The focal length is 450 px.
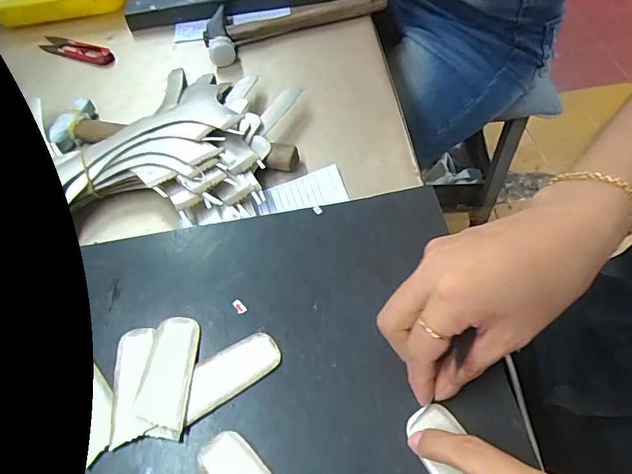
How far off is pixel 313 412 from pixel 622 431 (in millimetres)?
212

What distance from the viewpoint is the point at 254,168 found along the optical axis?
38.7 centimetres

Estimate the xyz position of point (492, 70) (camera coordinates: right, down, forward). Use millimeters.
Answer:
(254, -240, 641)

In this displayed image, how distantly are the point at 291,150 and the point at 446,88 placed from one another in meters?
0.350

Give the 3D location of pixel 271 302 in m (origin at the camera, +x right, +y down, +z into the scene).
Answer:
(-0.032, 0.046, 0.318)

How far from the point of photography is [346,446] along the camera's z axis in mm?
262

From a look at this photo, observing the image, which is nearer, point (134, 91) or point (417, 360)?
point (417, 360)

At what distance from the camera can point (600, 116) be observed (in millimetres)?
1371

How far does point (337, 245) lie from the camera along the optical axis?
0.338m

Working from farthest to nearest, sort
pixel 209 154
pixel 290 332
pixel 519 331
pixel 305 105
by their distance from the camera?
pixel 305 105, pixel 209 154, pixel 290 332, pixel 519 331

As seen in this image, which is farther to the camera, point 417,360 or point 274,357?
point 274,357

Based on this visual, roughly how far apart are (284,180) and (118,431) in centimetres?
23.2

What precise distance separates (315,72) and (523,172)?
1.009m

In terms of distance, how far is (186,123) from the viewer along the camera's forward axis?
0.390 m

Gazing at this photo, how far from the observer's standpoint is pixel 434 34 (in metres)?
0.647

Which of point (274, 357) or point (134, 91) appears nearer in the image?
point (274, 357)

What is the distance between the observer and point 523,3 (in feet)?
1.954

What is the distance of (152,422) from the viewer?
27.1cm

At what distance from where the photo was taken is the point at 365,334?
0.974 feet

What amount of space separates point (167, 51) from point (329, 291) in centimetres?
39.1

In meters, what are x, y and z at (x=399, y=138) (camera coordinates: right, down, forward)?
(0.079, -0.093, 0.422)

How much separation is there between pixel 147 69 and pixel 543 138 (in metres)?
1.152

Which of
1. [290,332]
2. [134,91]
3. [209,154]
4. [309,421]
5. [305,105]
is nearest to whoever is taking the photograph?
[309,421]
